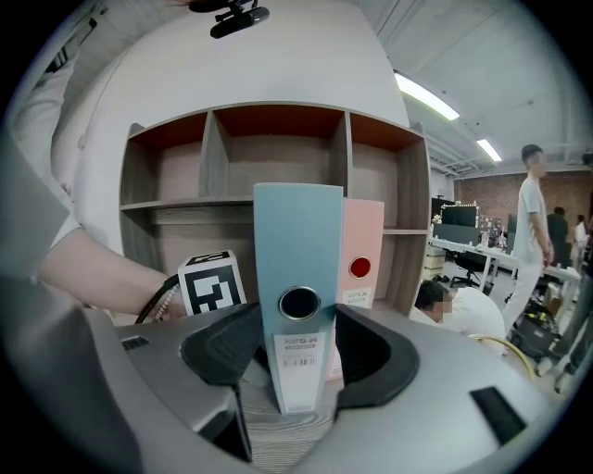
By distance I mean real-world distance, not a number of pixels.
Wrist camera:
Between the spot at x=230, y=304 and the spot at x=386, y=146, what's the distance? 22.4 inches.
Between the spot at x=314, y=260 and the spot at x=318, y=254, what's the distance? 0.2 inches.
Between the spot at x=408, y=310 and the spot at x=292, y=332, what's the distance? 18.4 inches.
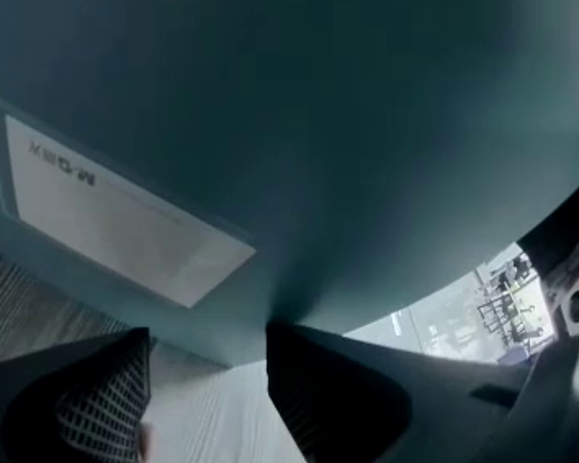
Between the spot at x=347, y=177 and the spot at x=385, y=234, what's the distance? 1.0 inches.
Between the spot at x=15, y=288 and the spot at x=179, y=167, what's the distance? 5.9 inches.
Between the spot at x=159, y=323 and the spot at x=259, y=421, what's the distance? 4.7 inches.
